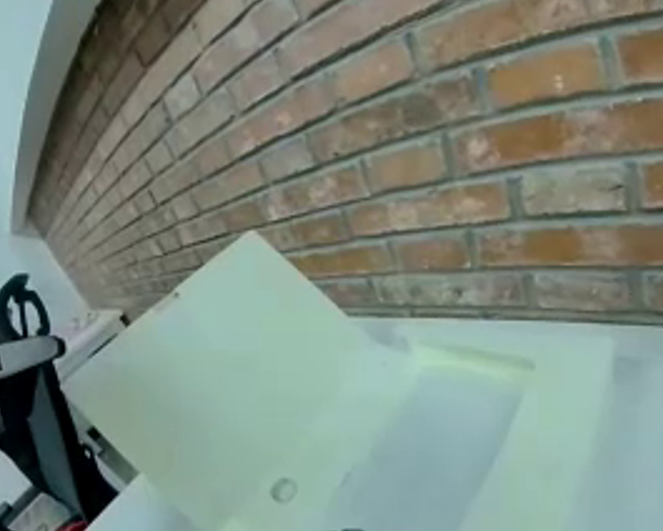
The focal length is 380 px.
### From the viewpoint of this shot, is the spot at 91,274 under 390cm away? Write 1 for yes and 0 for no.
1

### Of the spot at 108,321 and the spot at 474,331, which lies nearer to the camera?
the spot at 474,331

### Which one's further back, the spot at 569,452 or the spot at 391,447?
the spot at 391,447

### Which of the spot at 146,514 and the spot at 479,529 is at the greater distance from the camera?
the spot at 146,514

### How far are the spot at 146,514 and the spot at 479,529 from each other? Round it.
~41cm

